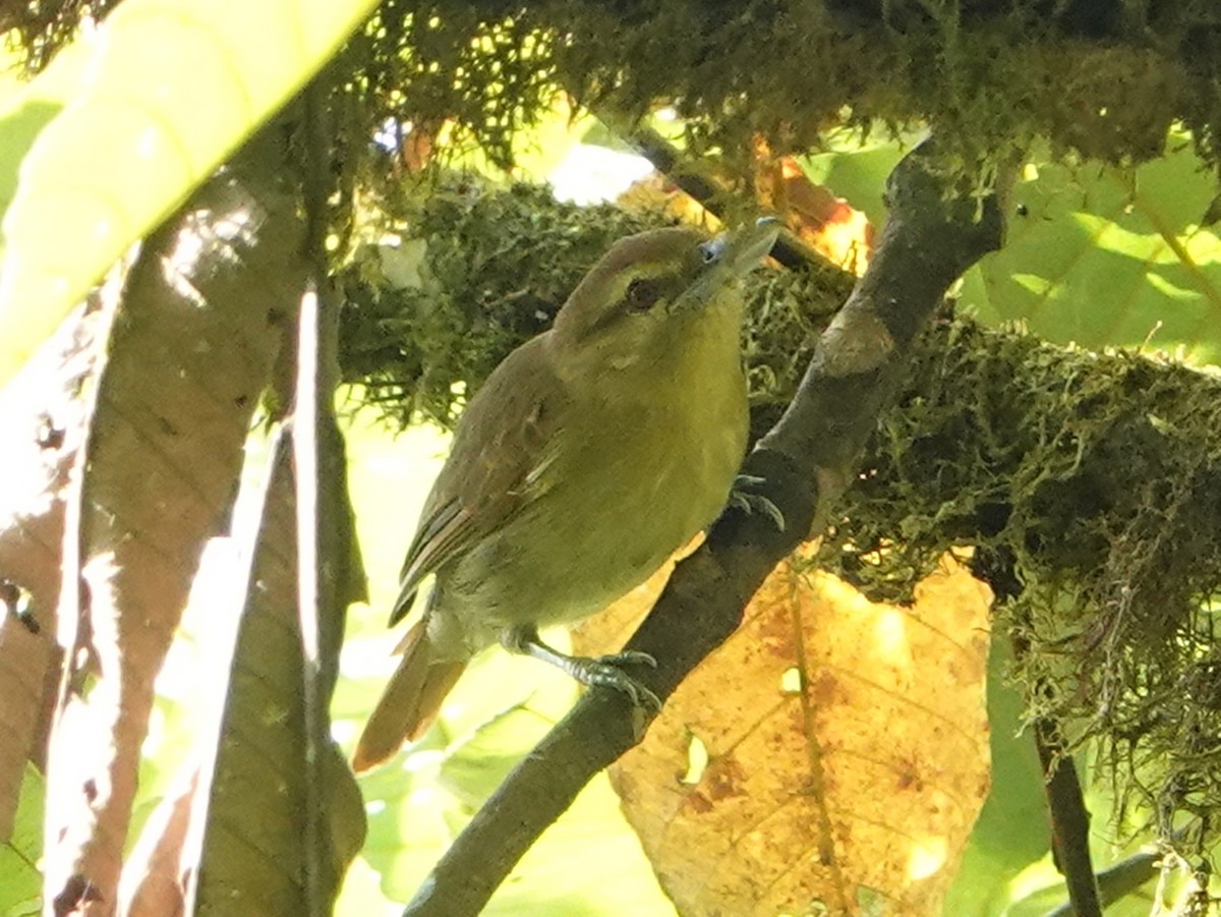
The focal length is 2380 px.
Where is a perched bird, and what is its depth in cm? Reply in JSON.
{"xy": [578, 469], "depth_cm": 52.3}
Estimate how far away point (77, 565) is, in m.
0.33
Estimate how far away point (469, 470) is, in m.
0.53
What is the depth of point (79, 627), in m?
0.34
